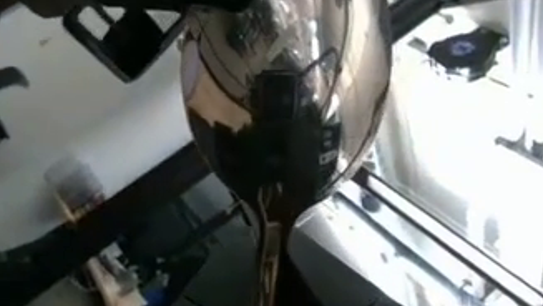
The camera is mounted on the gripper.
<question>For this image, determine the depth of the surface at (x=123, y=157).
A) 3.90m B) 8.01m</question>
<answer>A) 3.90m</answer>
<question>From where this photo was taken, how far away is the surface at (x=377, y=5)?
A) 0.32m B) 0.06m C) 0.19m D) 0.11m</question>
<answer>D) 0.11m</answer>
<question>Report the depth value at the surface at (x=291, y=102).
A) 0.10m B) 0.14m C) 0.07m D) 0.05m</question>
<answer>A) 0.10m</answer>
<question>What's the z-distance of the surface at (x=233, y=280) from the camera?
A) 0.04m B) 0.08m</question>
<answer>B) 0.08m</answer>
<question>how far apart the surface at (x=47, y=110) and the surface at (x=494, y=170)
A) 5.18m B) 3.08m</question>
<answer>B) 3.08m</answer>
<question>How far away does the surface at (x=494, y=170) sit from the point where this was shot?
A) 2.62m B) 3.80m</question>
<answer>B) 3.80m</answer>
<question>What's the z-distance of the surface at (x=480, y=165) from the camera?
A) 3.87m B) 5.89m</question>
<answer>A) 3.87m</answer>
